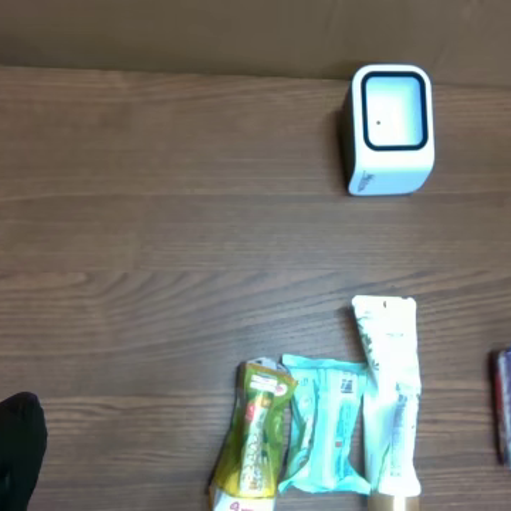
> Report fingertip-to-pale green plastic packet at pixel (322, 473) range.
14 in
